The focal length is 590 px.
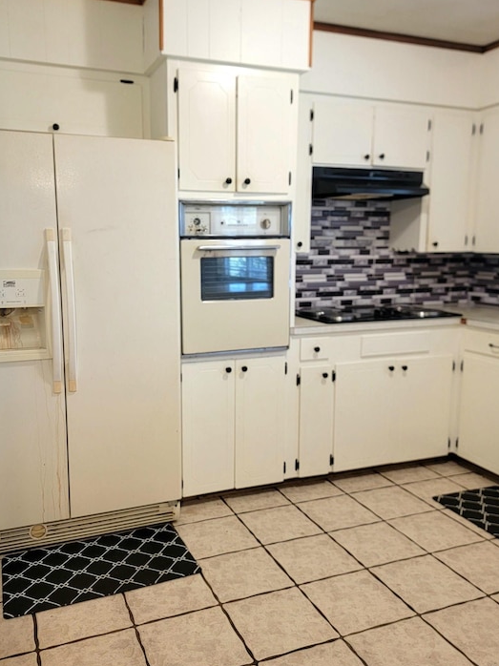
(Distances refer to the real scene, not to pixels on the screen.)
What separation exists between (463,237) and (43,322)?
8.74ft

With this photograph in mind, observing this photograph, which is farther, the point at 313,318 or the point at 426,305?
the point at 426,305

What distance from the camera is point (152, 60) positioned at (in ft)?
9.25

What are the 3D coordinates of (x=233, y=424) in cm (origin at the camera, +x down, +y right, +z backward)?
(47, -8, -306)

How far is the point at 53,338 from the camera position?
2.46 metres

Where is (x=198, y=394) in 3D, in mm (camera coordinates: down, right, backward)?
(310, -255, -2963)

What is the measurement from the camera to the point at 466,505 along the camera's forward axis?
3083 mm

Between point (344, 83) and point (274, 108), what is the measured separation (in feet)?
2.09

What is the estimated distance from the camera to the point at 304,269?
12.2 feet

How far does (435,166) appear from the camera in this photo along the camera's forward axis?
3663mm

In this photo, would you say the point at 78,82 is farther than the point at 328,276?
No

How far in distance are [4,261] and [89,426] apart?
792mm

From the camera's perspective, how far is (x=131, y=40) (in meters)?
2.91

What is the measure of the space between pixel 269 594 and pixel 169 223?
5.27 ft

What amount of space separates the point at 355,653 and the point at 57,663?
3.22 ft

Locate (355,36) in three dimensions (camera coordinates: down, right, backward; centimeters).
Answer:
(-166, 59, -334)

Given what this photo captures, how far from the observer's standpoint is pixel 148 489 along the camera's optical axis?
2765 millimetres

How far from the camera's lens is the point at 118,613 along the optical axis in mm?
2153

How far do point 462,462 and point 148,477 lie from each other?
201 centimetres

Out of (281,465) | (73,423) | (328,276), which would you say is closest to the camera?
(73,423)

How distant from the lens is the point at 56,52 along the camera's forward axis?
2.78m

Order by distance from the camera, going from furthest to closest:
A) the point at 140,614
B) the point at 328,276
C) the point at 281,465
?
the point at 328,276
the point at 281,465
the point at 140,614

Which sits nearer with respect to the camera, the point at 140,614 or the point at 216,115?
the point at 140,614
